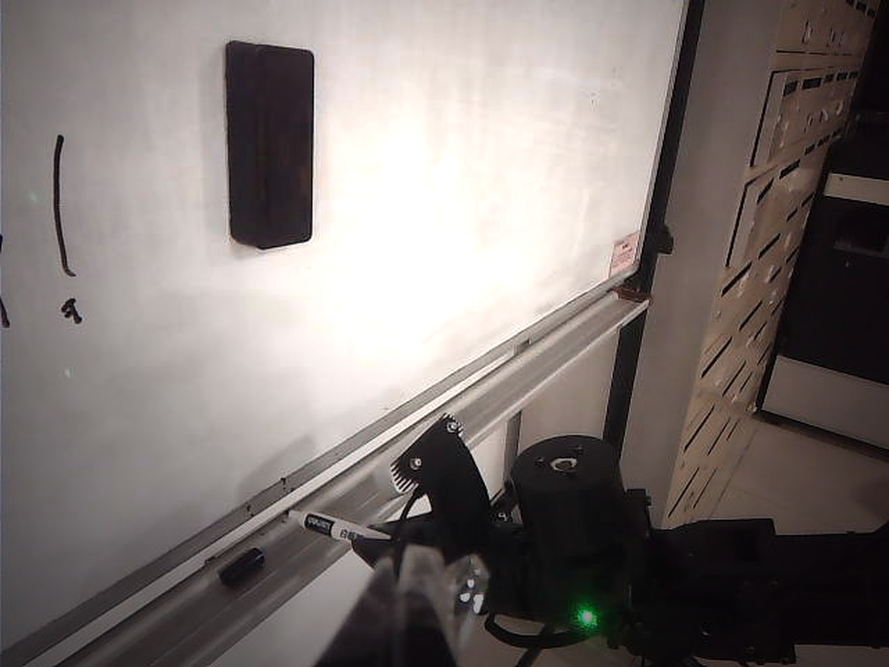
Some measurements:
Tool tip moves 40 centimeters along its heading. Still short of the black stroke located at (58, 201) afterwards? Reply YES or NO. NO.
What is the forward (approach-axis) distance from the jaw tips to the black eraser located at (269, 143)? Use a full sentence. Only counting the approach direction, the black eraser located at (269, 143) is forward of the fingertip plane by 33.9 centimeters.
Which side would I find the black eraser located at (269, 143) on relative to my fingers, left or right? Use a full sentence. Relative to my fingers, the black eraser located at (269, 143) is on my left.
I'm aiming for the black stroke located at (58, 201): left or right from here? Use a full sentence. In this image, the black stroke located at (58, 201) sits on the gripper's left.
